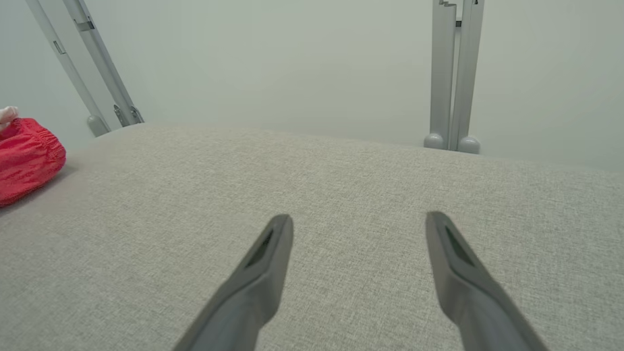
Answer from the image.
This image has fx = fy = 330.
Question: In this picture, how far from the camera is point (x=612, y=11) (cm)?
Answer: 41.4 cm

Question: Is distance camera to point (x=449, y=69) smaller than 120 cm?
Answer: yes

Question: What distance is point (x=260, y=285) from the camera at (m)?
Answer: 0.082 m

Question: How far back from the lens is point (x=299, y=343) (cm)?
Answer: 18.9 cm

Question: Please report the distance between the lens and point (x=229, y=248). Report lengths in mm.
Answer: 269 mm

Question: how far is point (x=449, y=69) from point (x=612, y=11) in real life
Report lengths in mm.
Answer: 235 mm

